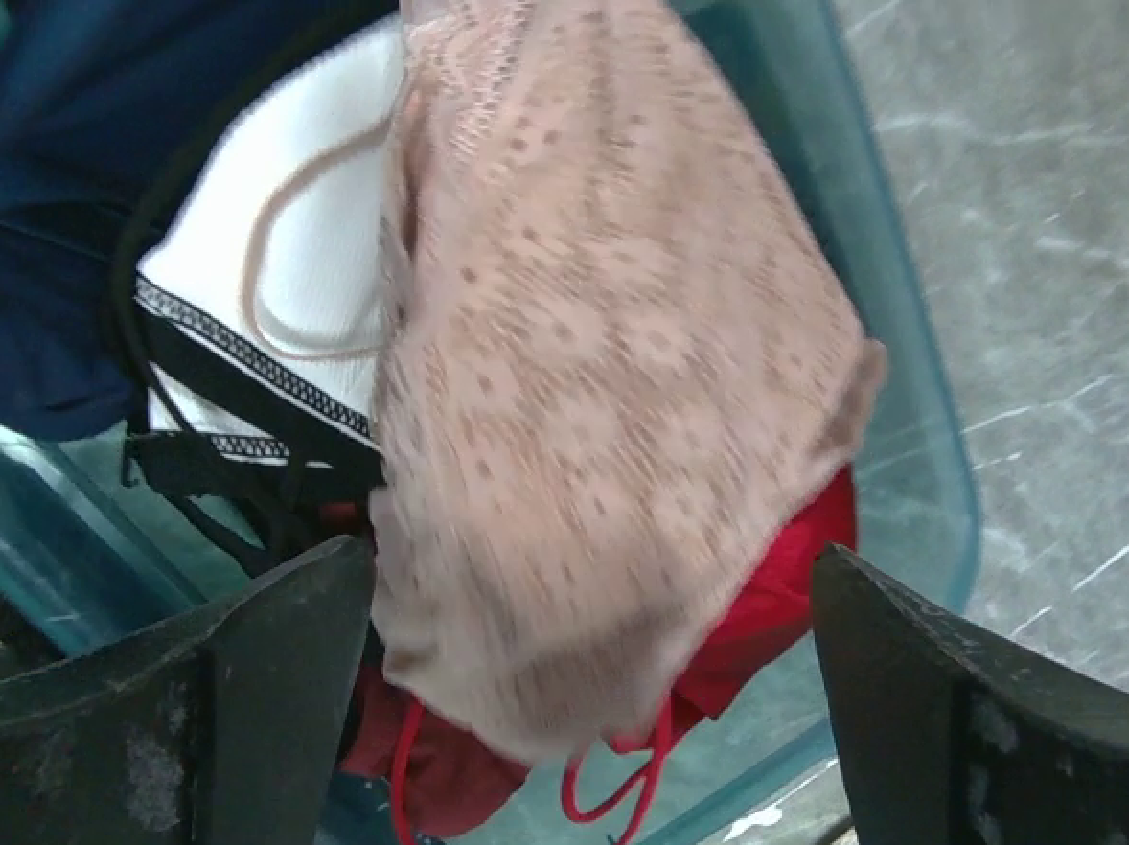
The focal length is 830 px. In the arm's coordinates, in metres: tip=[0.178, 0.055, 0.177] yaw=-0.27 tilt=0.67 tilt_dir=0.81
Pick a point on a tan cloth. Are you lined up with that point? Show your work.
Tan cloth: at (633, 374)
Where the gripper would land if lowered straight down: (563, 521)
Offset right in the image ≈ 0.016 m
Offset up in the image ≈ 0.027 m
Image right, in the arm's axes = (cos(yaw), sin(yaw)) = (cos(-0.27), sin(-0.27)) = (0.964, -0.267)
Image up, in the arm's axes = (-sin(yaw), cos(yaw)) = (0.267, 0.964)
Move = offset right × image right + offset up × image up = 0.016 × (0.964, -0.267) + 0.027 × (0.267, 0.964) = (0.023, 0.022) m
New position = tip + move = (0.178, 0.055) + (0.023, 0.022) = (0.201, 0.077) m
Distance to move = √(0.023² + 0.022²) = 0.032 m
Lined up (within 0.02 m)? 0.032 ≥ 0.02, so no
